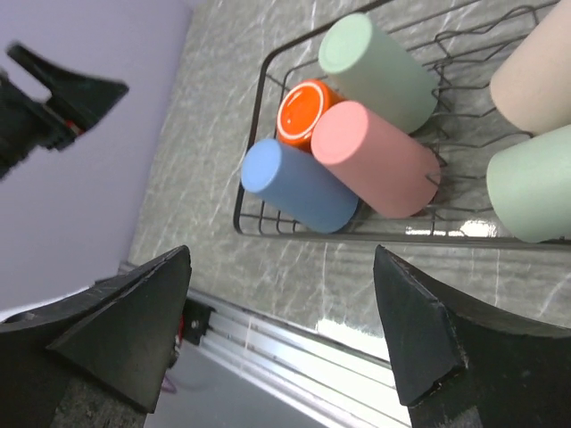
- How far am I from the pink cup at 379,162, measured at the fingertips?
- 18.5 centimeters
- Relative to my fingertips, how far to the side is the orange mug at 306,102?
- 1.9 centimeters right
- quick check: the pale green cup at 528,178 left or right of the tool tip
- right
- Does the pale green round tumbler at 376,73 sit on the left-hand side of the gripper in this picture?
- no
- Give the depth of the blue cup at 282,174 relative to the camera.
- 34.9 centimeters
- how far till the fingertips are even with the pale green round tumbler at 376,73
- 22.6 centimeters
- How far left/right must the TCP travel to sit in line with the rack at 465,131?
- 19.6 centimeters right
